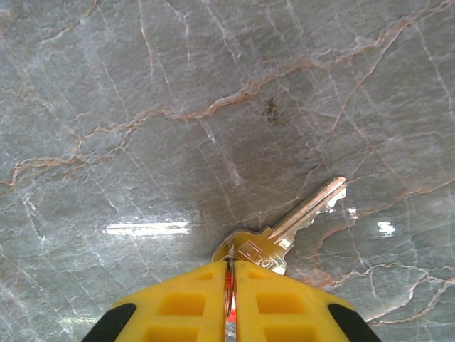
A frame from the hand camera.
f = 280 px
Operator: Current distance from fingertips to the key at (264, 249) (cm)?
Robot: 1.4 cm
